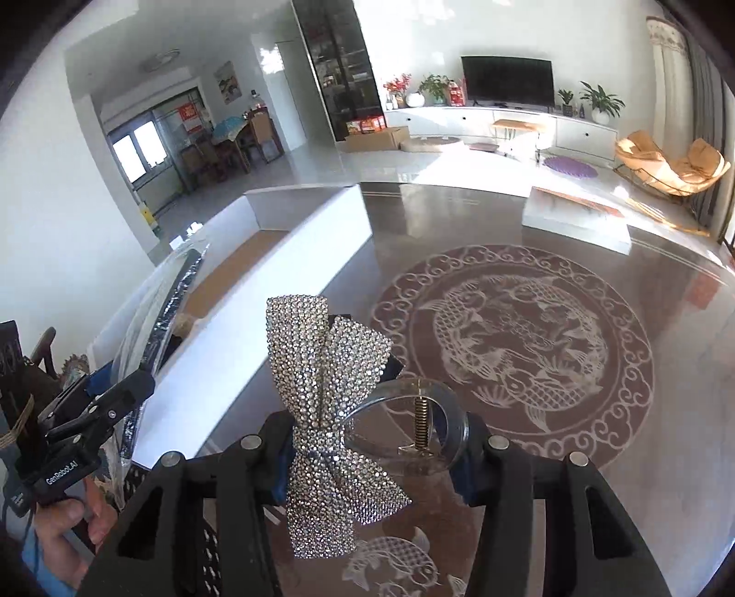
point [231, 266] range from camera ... 55 centimeters
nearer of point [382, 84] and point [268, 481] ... point [268, 481]
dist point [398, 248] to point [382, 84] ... 308 centimeters
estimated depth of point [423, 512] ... 20 centimeters
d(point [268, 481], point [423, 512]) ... 19 centimeters
